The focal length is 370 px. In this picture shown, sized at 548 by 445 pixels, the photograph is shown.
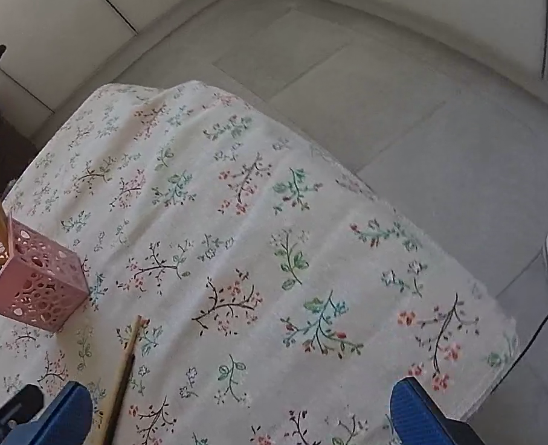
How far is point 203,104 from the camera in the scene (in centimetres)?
41.0

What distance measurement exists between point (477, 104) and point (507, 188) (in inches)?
7.22

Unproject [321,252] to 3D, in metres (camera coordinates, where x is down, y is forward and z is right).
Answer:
(0.021, 0.259, 0.033)

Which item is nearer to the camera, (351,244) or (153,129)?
(351,244)

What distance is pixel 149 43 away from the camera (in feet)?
3.882

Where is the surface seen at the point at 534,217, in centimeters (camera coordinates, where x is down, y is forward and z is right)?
(-2.4, 45.2, 38.3)

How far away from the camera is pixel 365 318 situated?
8.78 inches

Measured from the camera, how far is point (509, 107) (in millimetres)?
551

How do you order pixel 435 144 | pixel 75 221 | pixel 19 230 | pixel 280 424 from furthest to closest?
pixel 435 144
pixel 75 221
pixel 19 230
pixel 280 424

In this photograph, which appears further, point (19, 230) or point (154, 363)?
point (19, 230)

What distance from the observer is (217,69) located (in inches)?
37.12

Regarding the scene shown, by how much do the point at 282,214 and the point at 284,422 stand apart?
0.151m

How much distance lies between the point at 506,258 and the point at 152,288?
452mm

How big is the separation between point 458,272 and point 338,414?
120 mm

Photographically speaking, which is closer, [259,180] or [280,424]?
[280,424]

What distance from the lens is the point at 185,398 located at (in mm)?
245

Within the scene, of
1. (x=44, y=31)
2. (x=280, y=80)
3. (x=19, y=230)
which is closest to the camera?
(x=19, y=230)

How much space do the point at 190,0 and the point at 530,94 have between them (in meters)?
1.113

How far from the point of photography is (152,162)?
0.387 metres

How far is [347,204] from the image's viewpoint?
0.270 metres

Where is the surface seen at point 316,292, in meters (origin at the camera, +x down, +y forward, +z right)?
(0.047, 0.247, 0.029)

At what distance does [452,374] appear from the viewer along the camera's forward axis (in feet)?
0.607

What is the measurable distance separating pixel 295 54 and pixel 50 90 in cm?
84.6
